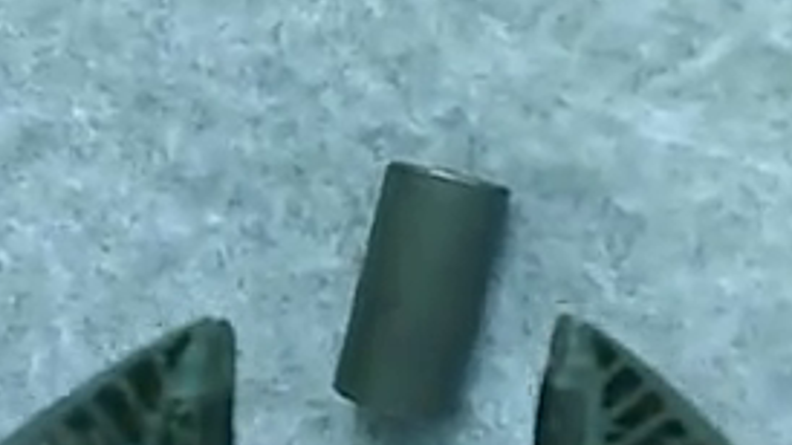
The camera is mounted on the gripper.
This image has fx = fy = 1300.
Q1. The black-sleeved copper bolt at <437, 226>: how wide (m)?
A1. I'd say 0.018 metres.

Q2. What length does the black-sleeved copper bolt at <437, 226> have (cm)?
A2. About 3.5 centimetres.

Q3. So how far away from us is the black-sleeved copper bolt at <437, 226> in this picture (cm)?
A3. Roughly 17.8 centimetres.

